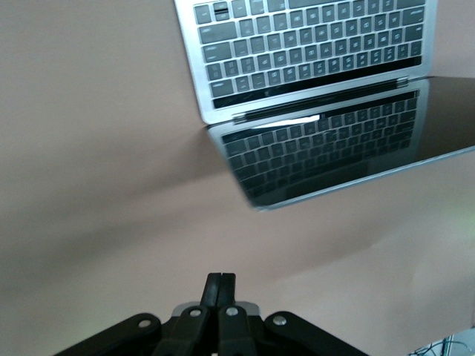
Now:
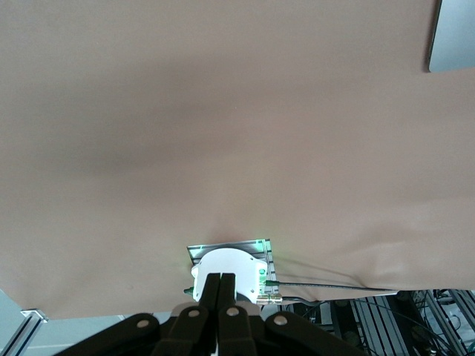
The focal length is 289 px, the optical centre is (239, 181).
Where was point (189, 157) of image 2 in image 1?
out of view
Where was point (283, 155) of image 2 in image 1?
[45, 257]
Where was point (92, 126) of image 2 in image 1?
out of view
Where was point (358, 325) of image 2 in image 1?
out of view
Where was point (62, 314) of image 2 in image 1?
out of view
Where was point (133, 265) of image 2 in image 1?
out of view
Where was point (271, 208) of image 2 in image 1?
[57, 335]
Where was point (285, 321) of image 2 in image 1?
on the gripper
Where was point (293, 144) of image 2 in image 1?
[54, 239]
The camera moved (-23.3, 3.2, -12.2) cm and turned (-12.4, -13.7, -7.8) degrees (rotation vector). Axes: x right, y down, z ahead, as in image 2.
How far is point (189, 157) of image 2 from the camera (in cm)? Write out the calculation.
Same point in image 1: out of view, so can't triangulate
Depth ≈ 53.4 cm
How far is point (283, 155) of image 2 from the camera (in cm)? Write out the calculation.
Same point in image 1: (45, 257)
Lens distortion: small
Without the rotation = (45, 257) rotated by (12.4, 13.7, 7.8) degrees = (133, 169)
Parallax in x = 133 - 283 = -150 px
Pixels from centre = 133 - 239 = -106 px
Depth = (focal length * move right - pixels from centre * move ahead) / parallax = (289 * (-23.3) - (-106) * (-12.2)) / (-150) = (-6733.7 - 1293.2) / (-150) = -8026.9 / (-150) = 53.5 cm
